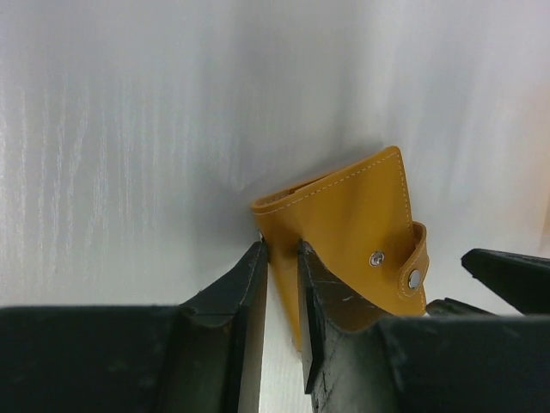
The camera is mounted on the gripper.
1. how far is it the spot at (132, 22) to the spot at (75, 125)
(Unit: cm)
~3.9 cm
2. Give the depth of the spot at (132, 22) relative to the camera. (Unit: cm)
~10.9 cm
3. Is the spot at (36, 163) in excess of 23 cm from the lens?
nope
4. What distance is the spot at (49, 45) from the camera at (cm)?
~10.1 cm
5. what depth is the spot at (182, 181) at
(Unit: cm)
~13.1 cm
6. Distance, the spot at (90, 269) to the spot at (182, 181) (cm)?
~4.8 cm
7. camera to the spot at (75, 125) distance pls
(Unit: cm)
~11.0 cm
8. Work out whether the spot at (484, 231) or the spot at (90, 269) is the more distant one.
the spot at (484, 231)
